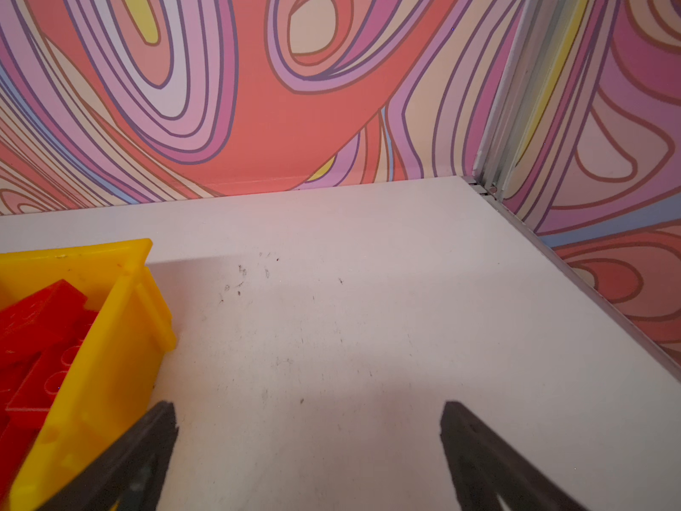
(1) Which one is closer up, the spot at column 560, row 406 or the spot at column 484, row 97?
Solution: spot at column 560, row 406
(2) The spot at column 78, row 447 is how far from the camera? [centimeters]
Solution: 10.6
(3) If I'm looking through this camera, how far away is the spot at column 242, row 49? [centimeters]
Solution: 33.7
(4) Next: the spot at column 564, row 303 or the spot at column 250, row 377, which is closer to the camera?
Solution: spot at column 250, row 377
